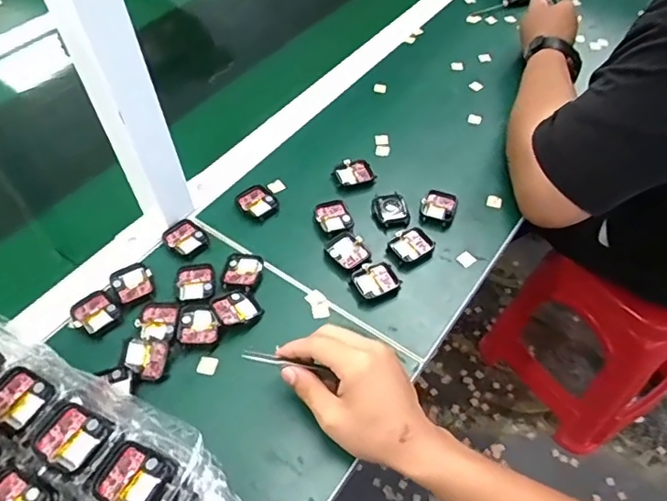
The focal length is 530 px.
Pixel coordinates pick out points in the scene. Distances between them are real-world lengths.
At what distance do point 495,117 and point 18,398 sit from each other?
23.30 inches

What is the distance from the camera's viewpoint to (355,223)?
57.8cm

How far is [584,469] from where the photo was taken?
1.132 meters

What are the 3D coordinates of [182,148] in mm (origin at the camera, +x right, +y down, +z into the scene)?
(-293, -199, 1060)

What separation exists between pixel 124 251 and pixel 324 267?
206 millimetres

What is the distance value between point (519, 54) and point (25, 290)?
74.4 cm

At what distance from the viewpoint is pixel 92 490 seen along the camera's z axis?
0.329 metres

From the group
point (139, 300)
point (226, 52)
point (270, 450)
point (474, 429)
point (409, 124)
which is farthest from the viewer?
point (226, 52)

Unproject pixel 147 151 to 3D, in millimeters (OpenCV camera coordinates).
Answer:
(-172, -91, 506)

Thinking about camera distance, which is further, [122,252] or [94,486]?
[122,252]

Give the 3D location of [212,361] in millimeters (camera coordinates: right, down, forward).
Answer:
(-110, 102, 487)

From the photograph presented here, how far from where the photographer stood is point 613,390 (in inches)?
43.05

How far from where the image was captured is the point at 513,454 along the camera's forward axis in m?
1.153

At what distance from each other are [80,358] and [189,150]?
0.650m

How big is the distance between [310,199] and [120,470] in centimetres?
34.9

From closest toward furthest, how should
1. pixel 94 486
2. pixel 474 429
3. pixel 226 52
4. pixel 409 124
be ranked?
pixel 94 486 → pixel 409 124 → pixel 474 429 → pixel 226 52

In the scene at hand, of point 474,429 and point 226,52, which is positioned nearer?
point 474,429

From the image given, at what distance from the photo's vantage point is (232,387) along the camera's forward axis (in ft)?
1.563

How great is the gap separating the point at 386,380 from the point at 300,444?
0.097 metres

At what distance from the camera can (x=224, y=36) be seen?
1329 millimetres

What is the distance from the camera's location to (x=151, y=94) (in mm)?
475

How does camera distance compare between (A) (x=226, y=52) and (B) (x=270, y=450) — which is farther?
(A) (x=226, y=52)

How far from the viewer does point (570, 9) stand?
0.694 metres
